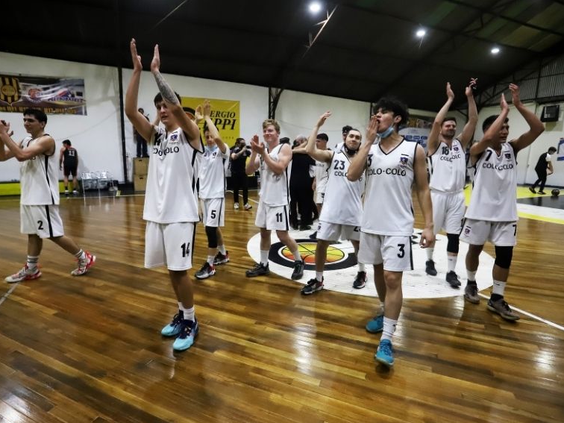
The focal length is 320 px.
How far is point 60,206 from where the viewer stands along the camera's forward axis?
28.8 ft

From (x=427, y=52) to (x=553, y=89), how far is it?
24.2 feet

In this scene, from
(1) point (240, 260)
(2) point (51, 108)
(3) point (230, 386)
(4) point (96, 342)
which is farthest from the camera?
(2) point (51, 108)

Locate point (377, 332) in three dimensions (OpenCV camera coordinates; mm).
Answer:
(824, 1052, 2845)

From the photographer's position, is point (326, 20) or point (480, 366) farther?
point (326, 20)

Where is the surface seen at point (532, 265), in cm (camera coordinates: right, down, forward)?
(363, 78, 483)

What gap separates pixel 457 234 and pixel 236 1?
33.4ft

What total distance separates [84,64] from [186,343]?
12902 mm

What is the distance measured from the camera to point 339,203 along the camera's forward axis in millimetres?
3344

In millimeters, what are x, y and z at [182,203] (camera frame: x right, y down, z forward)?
(-751, -62, 2402)

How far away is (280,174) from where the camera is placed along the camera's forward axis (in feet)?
12.7

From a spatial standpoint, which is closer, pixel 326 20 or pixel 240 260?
pixel 240 260

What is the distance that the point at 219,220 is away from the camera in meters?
4.24

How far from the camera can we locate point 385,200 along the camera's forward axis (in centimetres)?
245

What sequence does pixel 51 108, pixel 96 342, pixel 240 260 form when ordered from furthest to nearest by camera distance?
pixel 51 108, pixel 240 260, pixel 96 342

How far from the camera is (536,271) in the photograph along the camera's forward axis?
179 inches

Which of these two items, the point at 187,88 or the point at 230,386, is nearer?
the point at 230,386

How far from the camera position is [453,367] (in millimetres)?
2399

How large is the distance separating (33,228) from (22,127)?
10.00 metres

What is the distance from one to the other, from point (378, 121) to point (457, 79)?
62.3 ft

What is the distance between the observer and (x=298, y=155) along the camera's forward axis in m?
6.06

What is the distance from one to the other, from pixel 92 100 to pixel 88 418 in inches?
508

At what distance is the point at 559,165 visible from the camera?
16.7 metres
